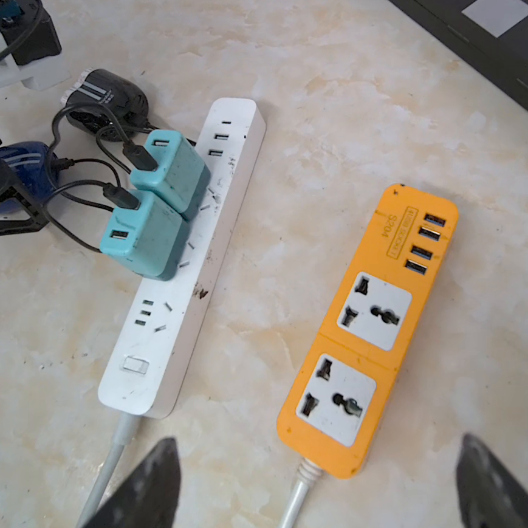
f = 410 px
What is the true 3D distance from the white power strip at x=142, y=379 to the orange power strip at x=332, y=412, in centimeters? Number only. 11.9
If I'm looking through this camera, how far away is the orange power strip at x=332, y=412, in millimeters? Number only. 216
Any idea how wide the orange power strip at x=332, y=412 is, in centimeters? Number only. 4.8
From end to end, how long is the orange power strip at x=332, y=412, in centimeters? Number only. 15.8
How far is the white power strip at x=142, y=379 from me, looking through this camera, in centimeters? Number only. 24.8
